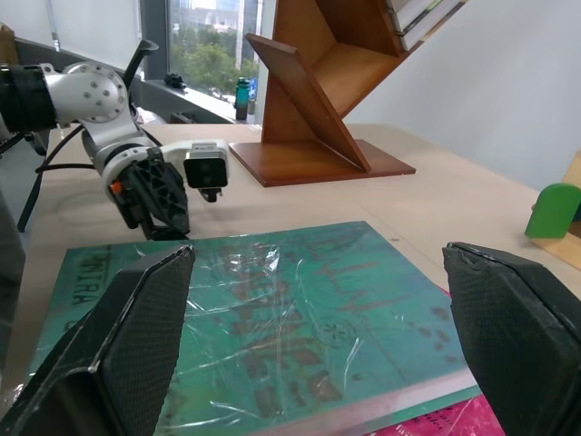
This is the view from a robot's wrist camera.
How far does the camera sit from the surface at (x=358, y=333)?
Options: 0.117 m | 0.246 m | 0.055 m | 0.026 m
0.246 m

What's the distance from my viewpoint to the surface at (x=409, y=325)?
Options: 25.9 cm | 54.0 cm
25.9 cm

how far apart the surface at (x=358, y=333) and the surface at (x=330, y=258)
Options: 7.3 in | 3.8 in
3.8 in

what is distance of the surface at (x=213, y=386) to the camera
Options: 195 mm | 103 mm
195 mm

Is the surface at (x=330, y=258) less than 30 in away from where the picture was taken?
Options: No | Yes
Yes

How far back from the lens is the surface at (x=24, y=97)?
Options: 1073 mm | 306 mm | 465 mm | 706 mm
306 mm

